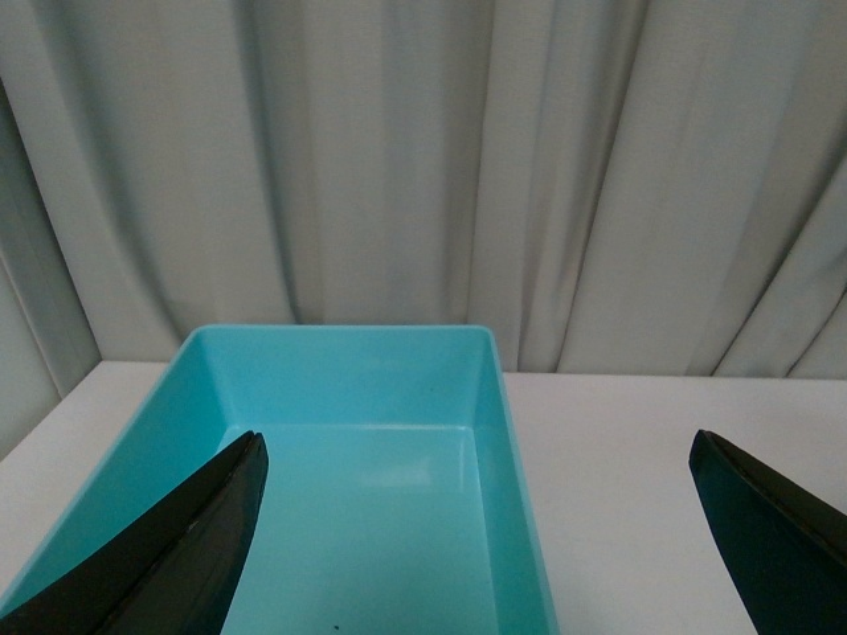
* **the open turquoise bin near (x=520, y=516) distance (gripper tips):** 18.2 cm
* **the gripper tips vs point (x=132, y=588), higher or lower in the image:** higher
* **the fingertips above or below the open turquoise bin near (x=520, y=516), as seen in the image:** above
